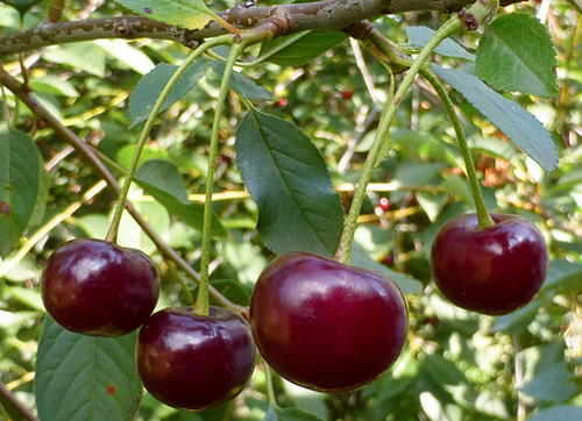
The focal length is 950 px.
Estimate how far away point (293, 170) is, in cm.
18.3
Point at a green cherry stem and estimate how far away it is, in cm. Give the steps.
Location: (210, 184)
Edges: (198, 312), (235, 42)
Size in pixels = √((235 - 198)² + (312 - 42)²) = 273 px
Real size ≈ 4.4 cm
Distance from the camera = focal length × real size / size in pixels = 950 × 4.4 / 273 = 15.3 cm
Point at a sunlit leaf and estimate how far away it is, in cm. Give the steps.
Location: (518, 56)
Edges: (490, 23), (552, 95)
Size in pixels = √((552 - 490)² + (95 - 23)²) = 95 px
Real size ≈ 1.6 cm
Distance from the camera = focal length × real size / size in pixels = 950 × 1.6 / 95 = 16.0 cm
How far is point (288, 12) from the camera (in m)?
0.164
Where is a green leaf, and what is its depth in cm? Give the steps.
Location: (289, 186)
Edges: (252, 111), (321, 255)
Size in pixels = √((321 - 252)² + (255 - 111)²) = 160 px
Real size ≈ 3.1 cm
Distance from the camera = focal length × real size / size in pixels = 950 × 3.1 / 160 = 18.4 cm
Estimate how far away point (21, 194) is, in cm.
21.2
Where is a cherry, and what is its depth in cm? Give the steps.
Location: (327, 322)
Edges: (252, 298), (403, 345)
Size in pixels = √((403 - 252)² + (345 - 298)²) = 158 px
Real size ≈ 2.2 cm
Distance from the camera = focal length × real size / size in pixels = 950 × 2.2 / 158 = 13.2 cm
